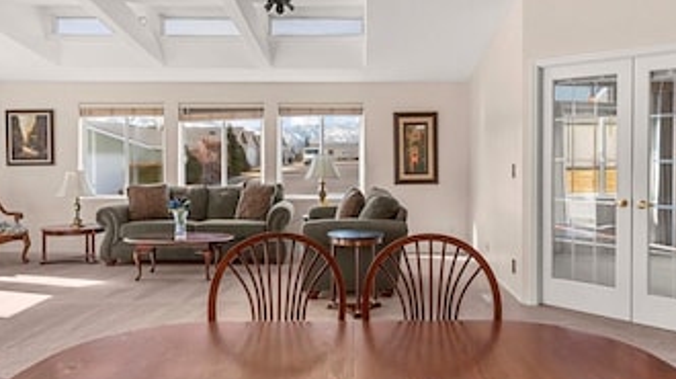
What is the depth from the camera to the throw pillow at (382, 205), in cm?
542.6
